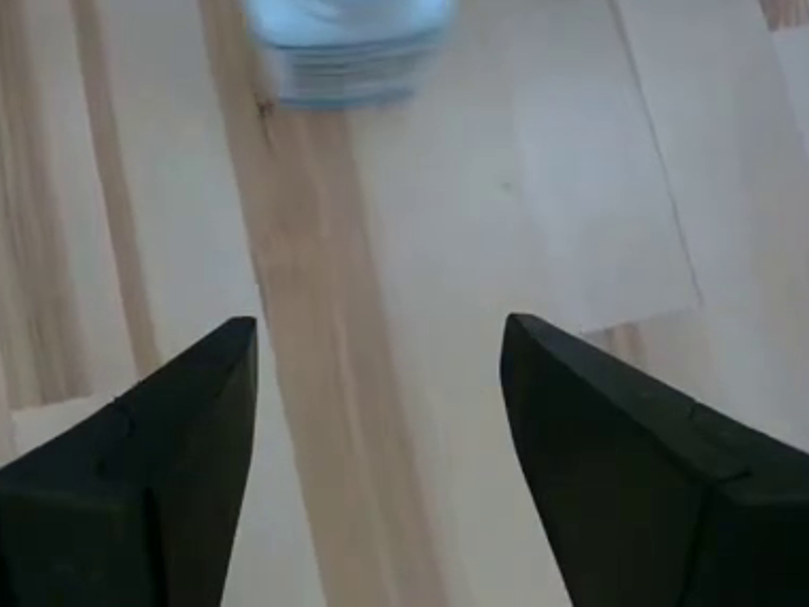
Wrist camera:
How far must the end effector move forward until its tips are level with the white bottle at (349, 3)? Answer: approximately 5.6cm
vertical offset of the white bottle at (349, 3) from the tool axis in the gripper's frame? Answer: 4.9cm up
